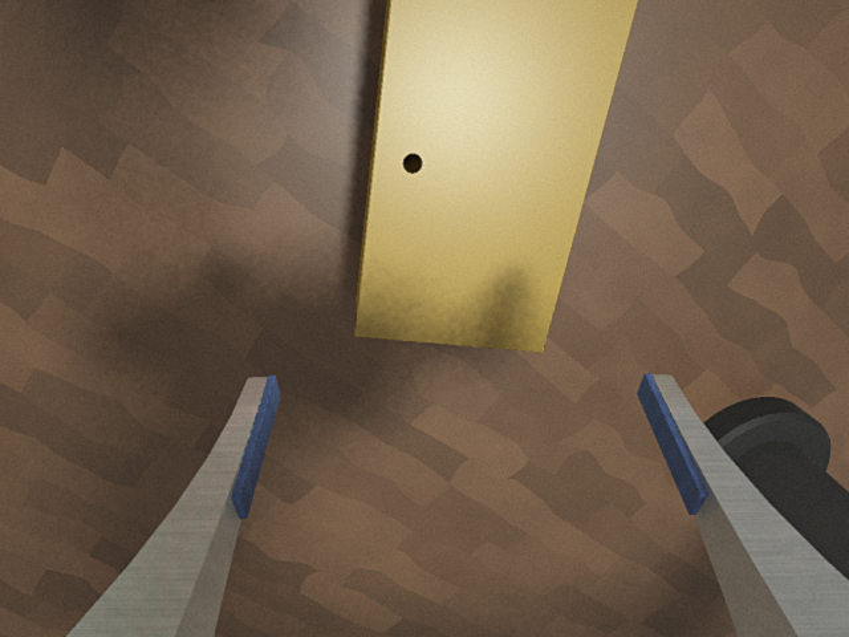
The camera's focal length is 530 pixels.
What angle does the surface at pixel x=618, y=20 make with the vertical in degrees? 90°
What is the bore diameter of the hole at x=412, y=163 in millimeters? 8 mm
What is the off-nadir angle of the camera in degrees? 26°
